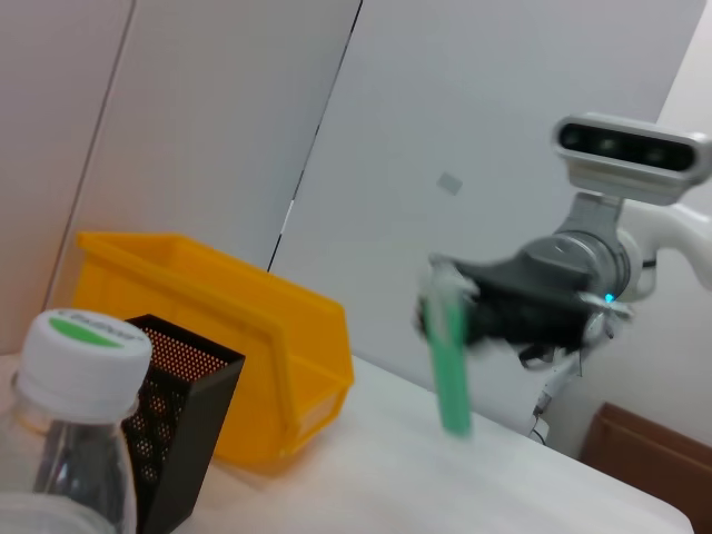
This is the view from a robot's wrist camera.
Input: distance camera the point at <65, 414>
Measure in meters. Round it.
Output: Close to 0.17 meters.
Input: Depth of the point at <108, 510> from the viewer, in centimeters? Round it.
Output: The camera is 19 centimeters from the point at <108, 510>.
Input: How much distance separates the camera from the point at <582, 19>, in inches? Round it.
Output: It's roughly 32 inches from the lens.
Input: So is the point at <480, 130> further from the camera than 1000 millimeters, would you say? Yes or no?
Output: no
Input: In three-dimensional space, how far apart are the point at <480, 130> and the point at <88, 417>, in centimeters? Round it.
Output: It's about 76 centimeters.
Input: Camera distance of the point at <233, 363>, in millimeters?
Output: 396 millimeters from the camera.
